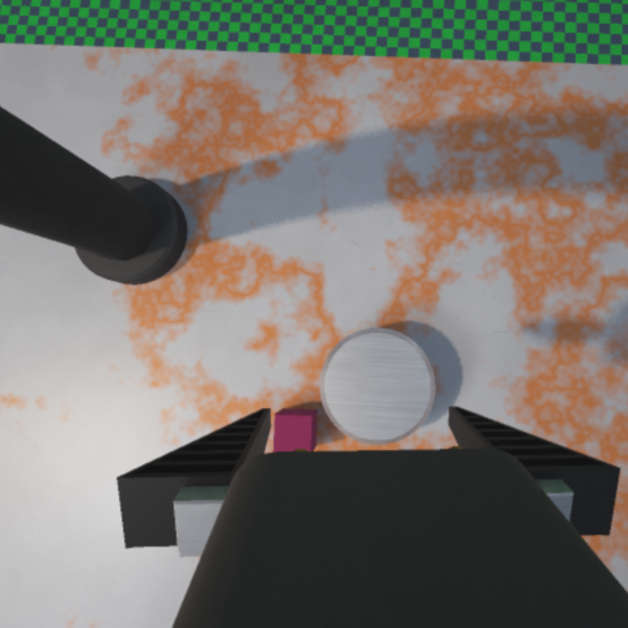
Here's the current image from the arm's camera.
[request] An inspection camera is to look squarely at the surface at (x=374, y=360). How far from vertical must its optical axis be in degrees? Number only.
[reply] 0
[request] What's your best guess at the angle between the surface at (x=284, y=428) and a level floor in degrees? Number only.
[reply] 0
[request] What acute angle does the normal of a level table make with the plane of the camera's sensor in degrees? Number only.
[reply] 80
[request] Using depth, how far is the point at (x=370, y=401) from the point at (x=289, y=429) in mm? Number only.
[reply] 64
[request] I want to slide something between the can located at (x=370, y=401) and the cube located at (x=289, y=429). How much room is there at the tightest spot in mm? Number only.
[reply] 10
